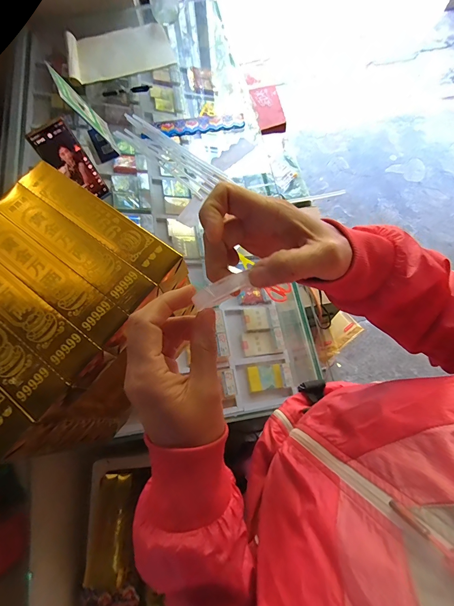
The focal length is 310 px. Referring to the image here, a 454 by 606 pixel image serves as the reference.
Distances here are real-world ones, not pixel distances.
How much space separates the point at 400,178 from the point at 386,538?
5.902 ft

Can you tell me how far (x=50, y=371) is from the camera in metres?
0.29

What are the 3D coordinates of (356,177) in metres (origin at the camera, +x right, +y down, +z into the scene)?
(0.683, -0.660, 1.611)

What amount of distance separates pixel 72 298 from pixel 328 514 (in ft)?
0.98

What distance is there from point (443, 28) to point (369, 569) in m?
2.74

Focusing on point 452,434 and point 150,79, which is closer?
point 452,434

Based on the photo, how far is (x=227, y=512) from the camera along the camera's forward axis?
224mm

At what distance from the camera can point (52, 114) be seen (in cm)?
79.3

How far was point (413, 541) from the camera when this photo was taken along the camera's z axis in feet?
0.56

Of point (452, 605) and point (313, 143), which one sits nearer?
point (452, 605)

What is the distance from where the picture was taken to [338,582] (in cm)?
18.1

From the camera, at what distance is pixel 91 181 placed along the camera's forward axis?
2.050ft

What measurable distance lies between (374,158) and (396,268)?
5.431 feet

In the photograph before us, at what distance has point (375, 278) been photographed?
0.843ft

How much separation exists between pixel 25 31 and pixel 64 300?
1.02 m

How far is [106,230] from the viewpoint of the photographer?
0.35m

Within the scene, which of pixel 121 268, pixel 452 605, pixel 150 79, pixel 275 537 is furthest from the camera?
pixel 150 79

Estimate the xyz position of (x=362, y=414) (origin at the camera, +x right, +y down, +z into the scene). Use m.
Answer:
(0.113, 0.093, 0.254)

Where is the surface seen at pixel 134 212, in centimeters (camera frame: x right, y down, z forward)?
(-23.1, -22.5, 76.3)

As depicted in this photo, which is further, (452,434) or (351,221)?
(351,221)

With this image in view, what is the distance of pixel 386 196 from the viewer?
5.158 ft

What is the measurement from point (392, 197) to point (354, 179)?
0.21 m

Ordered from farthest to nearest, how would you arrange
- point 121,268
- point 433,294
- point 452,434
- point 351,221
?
1. point 351,221
2. point 121,268
3. point 433,294
4. point 452,434
